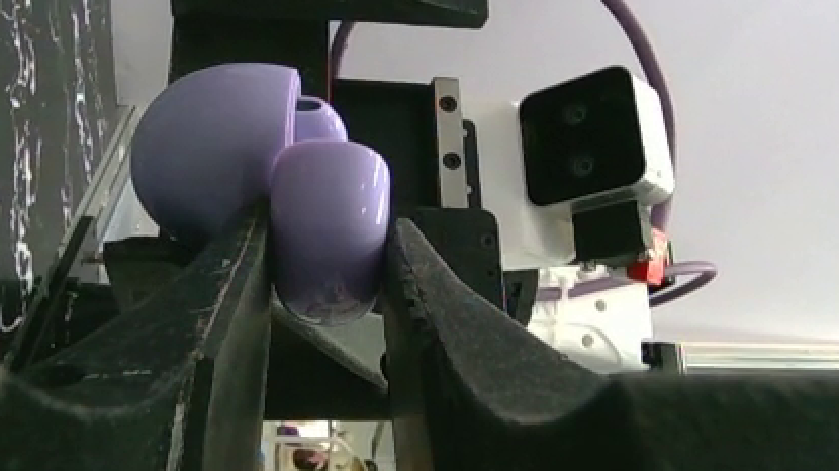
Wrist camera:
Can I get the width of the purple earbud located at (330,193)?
about 1.9 cm
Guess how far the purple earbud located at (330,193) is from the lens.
about 12.8 cm
